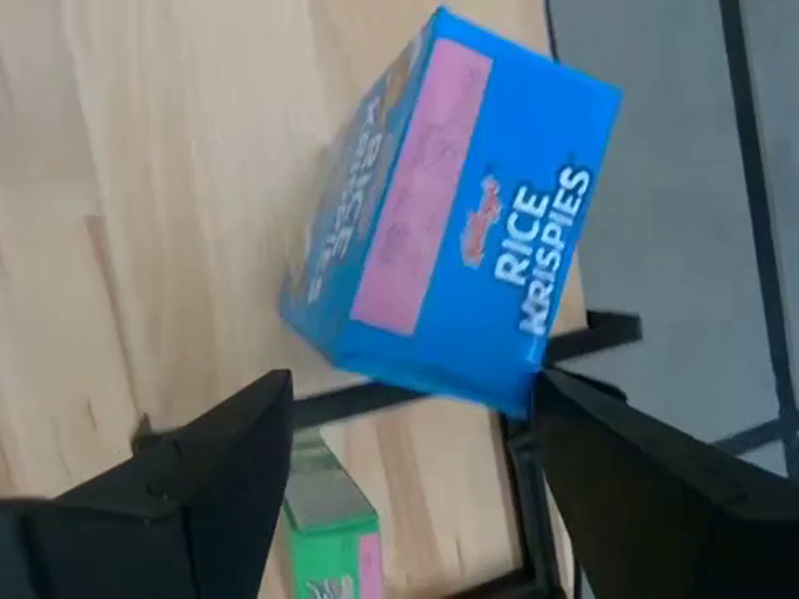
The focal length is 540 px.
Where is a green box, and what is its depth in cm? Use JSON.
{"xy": [332, 516], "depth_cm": 25.8}
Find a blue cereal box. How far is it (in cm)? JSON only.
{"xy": [423, 290], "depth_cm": 10.4}
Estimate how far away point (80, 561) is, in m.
0.04
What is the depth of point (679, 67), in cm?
139.5
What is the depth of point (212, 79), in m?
0.20
